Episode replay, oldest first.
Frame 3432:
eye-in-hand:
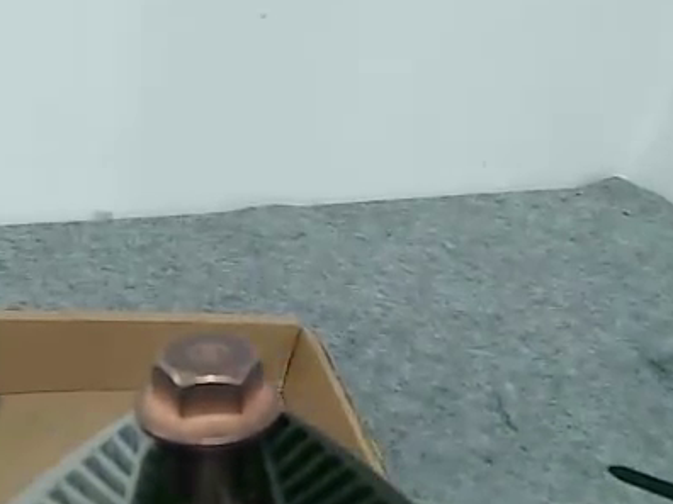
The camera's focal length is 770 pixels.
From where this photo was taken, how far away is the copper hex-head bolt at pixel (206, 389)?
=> 11.0 cm
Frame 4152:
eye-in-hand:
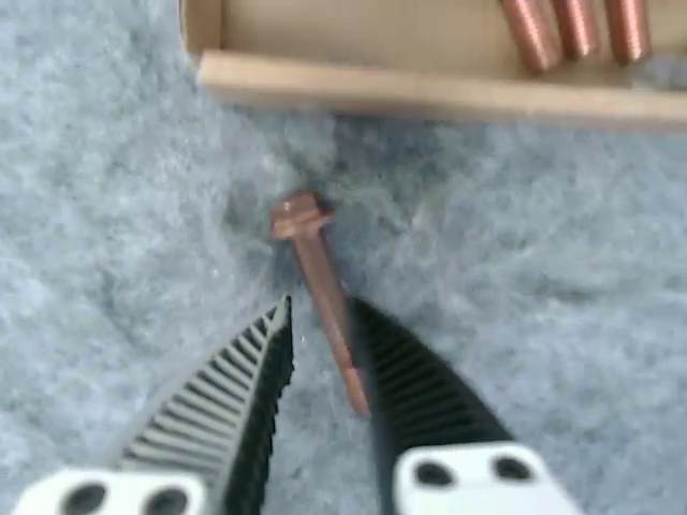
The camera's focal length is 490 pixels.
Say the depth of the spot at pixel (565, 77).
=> 14.0 cm
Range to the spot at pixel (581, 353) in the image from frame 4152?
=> 16.2 cm
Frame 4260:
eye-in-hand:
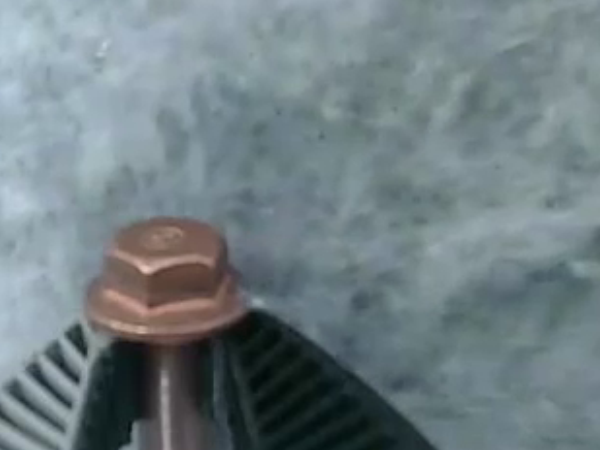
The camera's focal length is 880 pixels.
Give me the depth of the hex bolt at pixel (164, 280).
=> 10.9 cm
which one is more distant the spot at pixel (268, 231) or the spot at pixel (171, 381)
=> the spot at pixel (268, 231)
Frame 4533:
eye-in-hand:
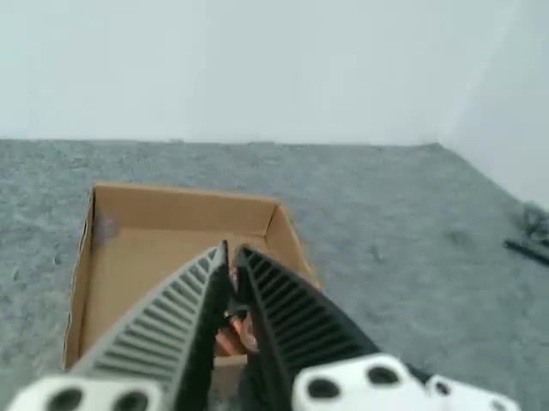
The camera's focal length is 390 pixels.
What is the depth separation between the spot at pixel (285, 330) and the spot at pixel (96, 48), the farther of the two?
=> 31.2 cm
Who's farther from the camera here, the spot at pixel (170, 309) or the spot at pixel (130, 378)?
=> the spot at pixel (170, 309)
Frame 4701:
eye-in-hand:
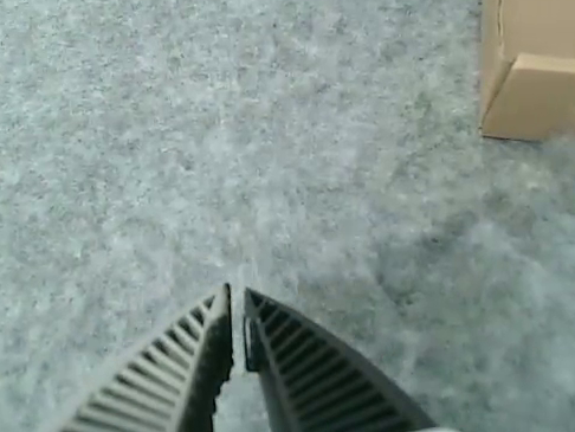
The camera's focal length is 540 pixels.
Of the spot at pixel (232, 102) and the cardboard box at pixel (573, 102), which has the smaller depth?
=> the cardboard box at pixel (573, 102)
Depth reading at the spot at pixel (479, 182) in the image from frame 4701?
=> 19.6 cm
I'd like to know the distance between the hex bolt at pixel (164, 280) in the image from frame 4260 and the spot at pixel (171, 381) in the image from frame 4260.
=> 1.5 cm
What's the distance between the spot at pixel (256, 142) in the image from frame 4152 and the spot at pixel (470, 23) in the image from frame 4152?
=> 7.0 cm
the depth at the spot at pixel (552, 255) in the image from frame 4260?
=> 14.1 cm
